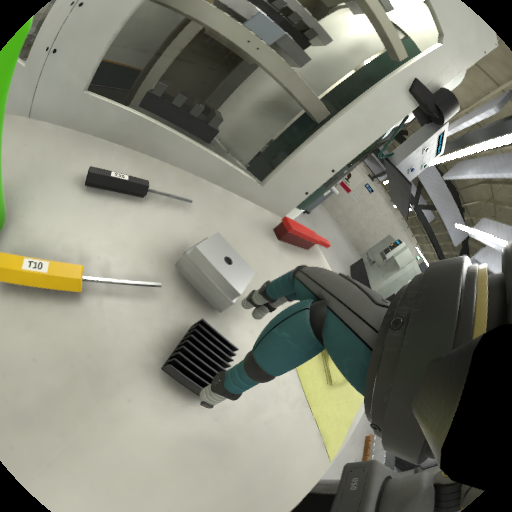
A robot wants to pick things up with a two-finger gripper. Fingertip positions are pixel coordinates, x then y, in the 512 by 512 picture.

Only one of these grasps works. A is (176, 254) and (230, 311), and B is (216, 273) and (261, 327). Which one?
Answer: A

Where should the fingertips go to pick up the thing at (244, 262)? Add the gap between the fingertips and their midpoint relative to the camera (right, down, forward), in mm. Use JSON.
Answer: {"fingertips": [[183, 251], [231, 310]], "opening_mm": 90, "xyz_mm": [-57, 29, 224]}

